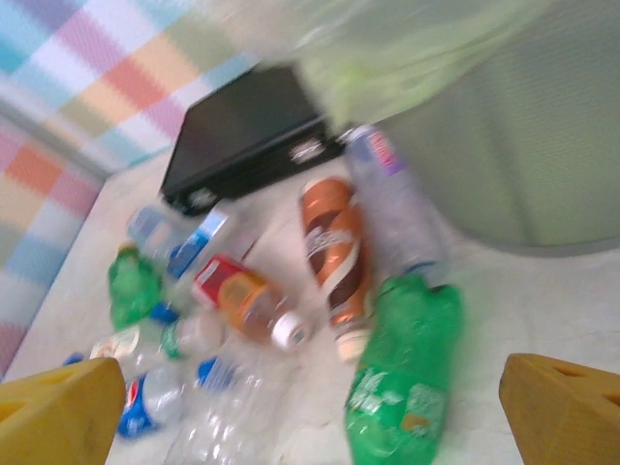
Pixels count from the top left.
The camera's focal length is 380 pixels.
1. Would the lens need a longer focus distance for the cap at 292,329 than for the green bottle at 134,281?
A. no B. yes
A. no
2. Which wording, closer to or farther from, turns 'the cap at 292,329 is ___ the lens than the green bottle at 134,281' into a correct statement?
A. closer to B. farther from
A. closer to
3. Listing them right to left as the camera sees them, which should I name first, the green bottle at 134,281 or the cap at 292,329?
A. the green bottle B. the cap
B. the cap
